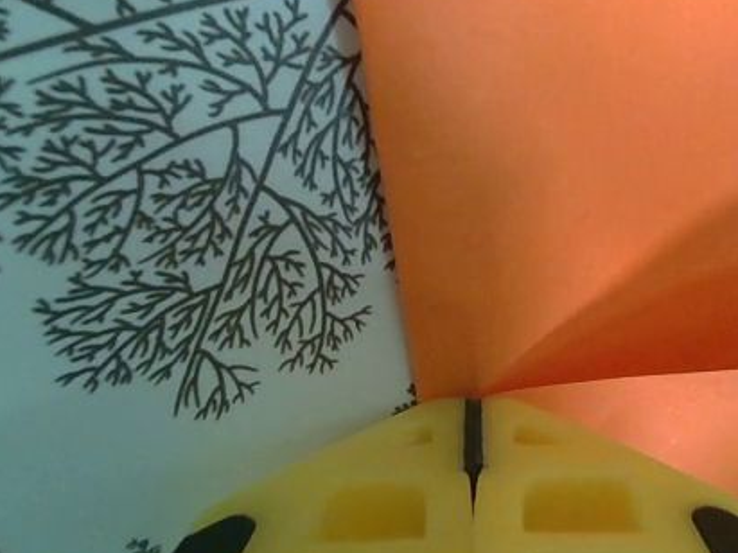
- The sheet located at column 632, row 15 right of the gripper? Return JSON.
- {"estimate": true}
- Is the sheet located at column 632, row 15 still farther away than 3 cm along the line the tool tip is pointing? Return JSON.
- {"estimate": false}
